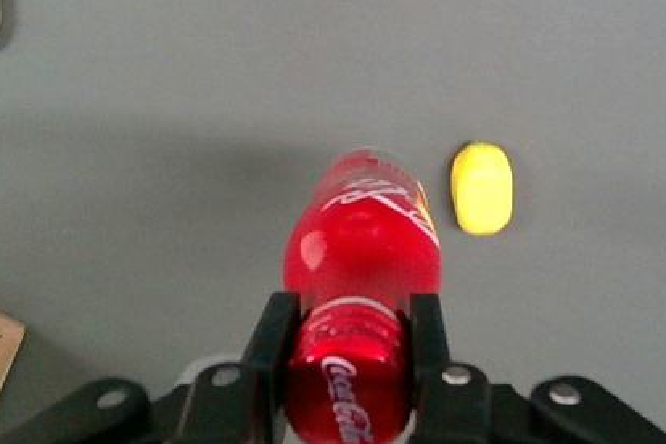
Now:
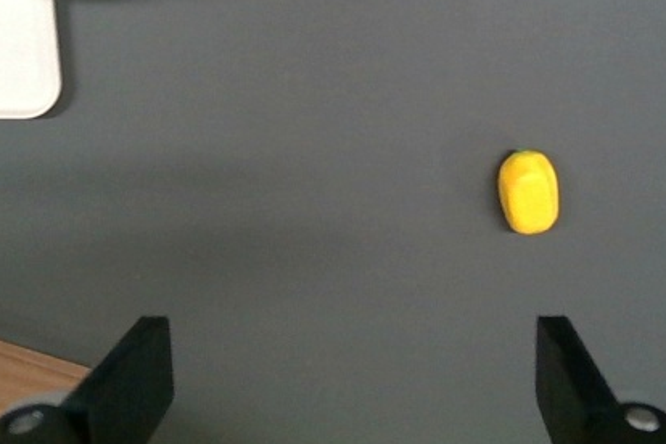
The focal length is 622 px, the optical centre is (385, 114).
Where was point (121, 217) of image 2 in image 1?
[52, 167]
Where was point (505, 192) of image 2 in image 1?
[456, 186]
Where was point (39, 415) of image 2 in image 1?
on the gripper
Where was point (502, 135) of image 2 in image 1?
[462, 125]
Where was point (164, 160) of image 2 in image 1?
[101, 111]
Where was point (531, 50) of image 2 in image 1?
[500, 36]
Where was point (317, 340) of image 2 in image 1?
[246, 319]
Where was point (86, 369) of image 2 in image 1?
[5, 319]
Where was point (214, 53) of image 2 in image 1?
[161, 4]
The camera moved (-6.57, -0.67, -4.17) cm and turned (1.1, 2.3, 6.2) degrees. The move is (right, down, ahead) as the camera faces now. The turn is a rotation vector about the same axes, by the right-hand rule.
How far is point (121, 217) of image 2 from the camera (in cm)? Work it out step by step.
Same point in image 1: (52, 167)
Lens distortion: small
With the camera's turn undone = (52, 167) rotated by (-1.1, -2.3, -6.2) degrees = (27, 218)
Parallax in x = 27 - 121 = -94 px
Pixels from centre = 27 - 385 = -358 px
Depth = (focal length * move right - pixels from centre * move ahead) / parallax = (622 * (-6.57) - (-358) * (-4.17)) / (-94) = (-4086.54 - 1492.86) / (-94) = -5579.4 / (-94) = 59.4 cm
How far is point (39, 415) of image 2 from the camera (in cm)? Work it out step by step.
Same point in image 1: it moves with the camera, so can't triangulate
Estimated depth ~ 9.9 cm
